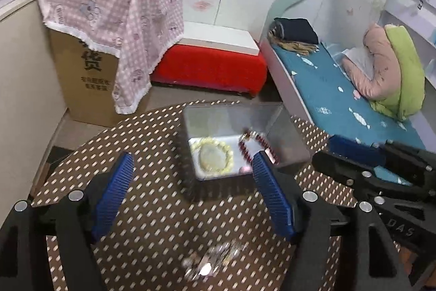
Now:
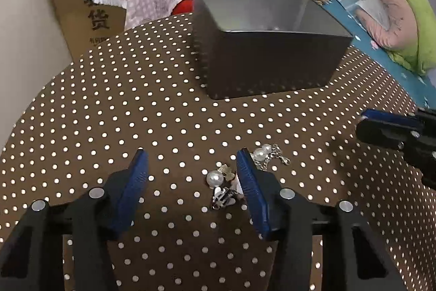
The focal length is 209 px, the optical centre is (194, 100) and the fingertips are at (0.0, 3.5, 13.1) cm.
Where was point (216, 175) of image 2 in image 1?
[187, 261]
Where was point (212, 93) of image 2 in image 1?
[189, 199]
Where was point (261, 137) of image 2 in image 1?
[223, 233]
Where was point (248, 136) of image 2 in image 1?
[213, 232]
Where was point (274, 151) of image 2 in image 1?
[230, 246]
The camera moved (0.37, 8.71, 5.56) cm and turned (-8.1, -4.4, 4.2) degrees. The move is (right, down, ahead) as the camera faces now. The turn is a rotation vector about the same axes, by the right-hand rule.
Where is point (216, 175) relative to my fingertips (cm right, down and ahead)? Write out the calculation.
Same point in image 1: (187, 261)
Lens distortion: too large to triangulate
Estimated depth ~ 12.9 cm
Right of the camera ~ 1.4 cm
Down from the camera ~ 4.8 cm
From the fingertips = (right, down, depth) - fingertips = (1.4, 4.8, 12.9) - (0.0, 3.5, 13.1) = (1.4, 1.3, -0.2) cm
Would closing now pinch that exact spot? maybe
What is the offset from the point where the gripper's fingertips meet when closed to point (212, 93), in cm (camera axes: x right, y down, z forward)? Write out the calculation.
Same point in image 1: (189, 199)
Lens distortion: too large to triangulate
Estimated depth ~ 17.7 cm
Right of the camera = (x - centre x) * depth / focal length = (212 - 194) * 17.7 / 209 = 1.5 cm
Down from the camera = (y - centre y) * depth / focal length = (93 - 100) * 17.7 / 209 = -0.6 cm
From the fingertips = (right, down, depth) - fingertips = (1.5, -0.6, 17.7) - (0.0, 3.5, 13.1) = (1.5, -4.1, 4.6) cm
Would closing now pinch that exact spot? no
